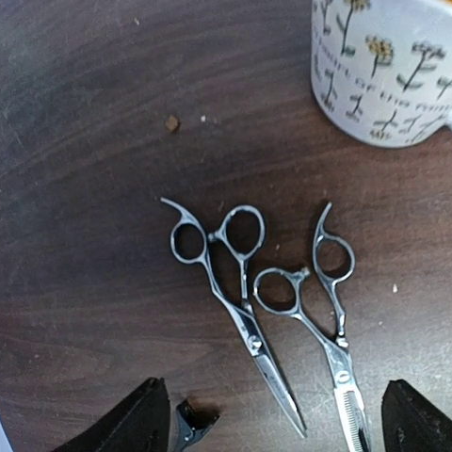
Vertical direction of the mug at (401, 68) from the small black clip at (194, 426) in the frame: up
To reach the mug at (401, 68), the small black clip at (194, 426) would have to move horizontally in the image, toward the right.
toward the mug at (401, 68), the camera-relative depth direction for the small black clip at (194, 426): closer
